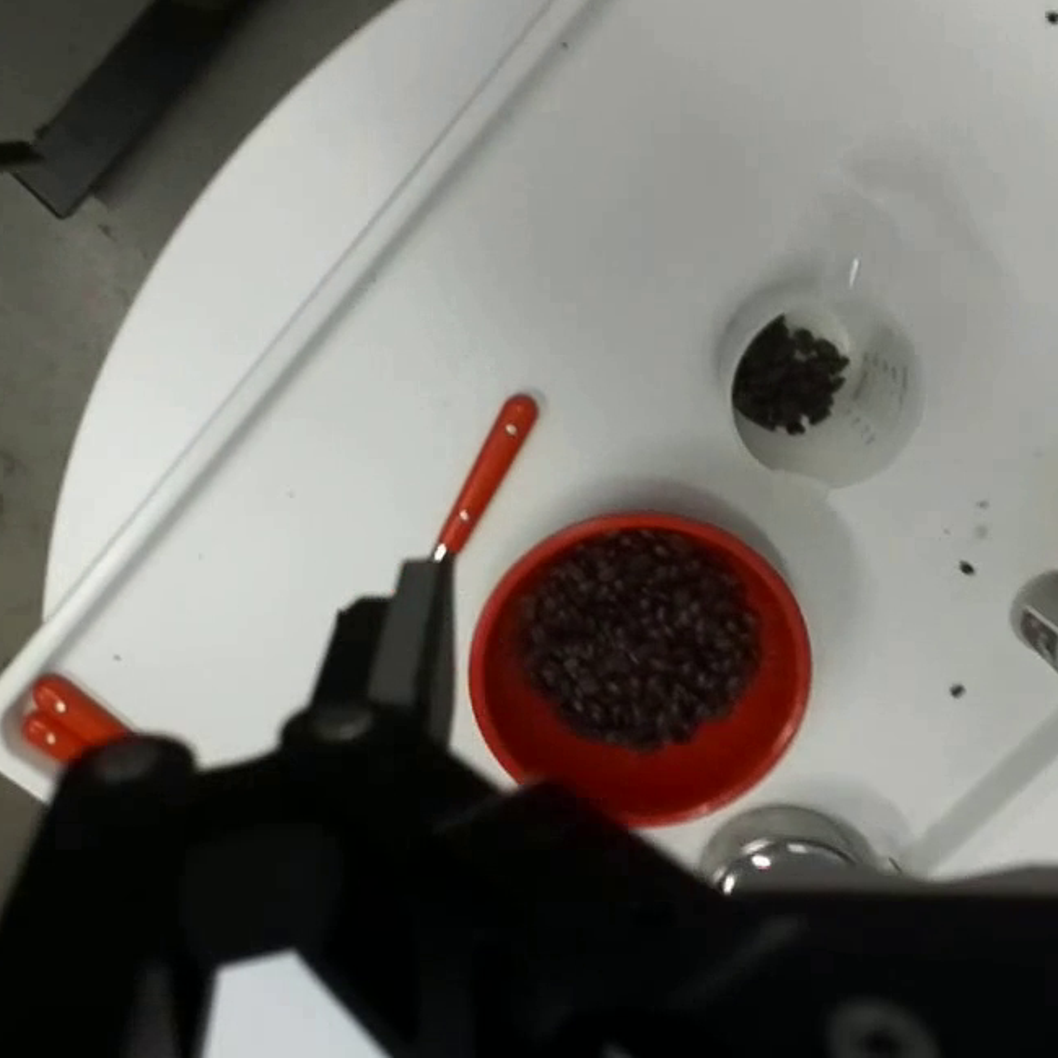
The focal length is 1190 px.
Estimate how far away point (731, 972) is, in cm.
7.7
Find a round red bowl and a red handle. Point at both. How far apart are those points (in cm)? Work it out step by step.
Round red bowl: at (661, 786), depth ≈ 63.0 cm
Red handle: at (518, 417), depth ≈ 59.2 cm
Gap across the image ≈ 20.8 cm
Depth gap = 63.0 − 59.2 = 3.8 cm
Distance = √(gap across the image² + depth gap²) = √(20.8² + 3.8²) = 21.1 cm
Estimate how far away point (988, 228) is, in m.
0.580
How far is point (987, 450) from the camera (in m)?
0.614
